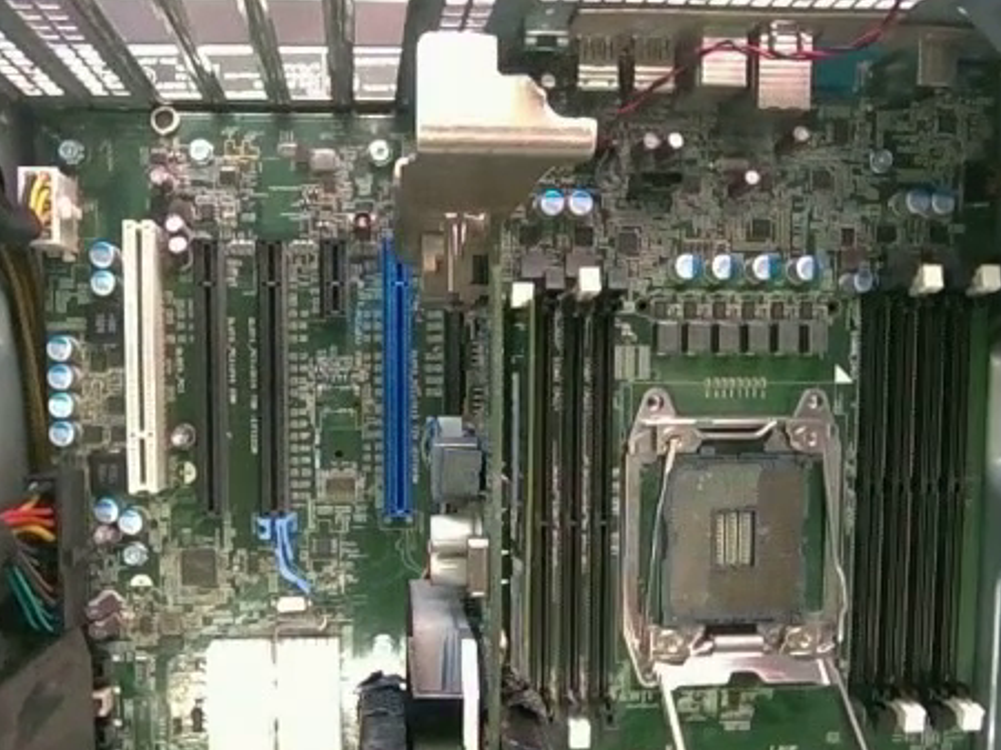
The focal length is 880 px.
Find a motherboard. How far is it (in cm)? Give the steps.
Pixel: (678, 453)
Opposite edges: (51, 439), (978, 463)
Size in the image = √((978 - 51)² + (463 - 439)²) = 927 px
Real size ≈ 31.6 cm
Depth = focal length × real size / size in the image = 880 × 31.6 / 927 = 30.0 cm
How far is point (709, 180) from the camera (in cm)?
29.3
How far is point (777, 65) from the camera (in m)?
0.262
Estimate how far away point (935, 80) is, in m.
0.269
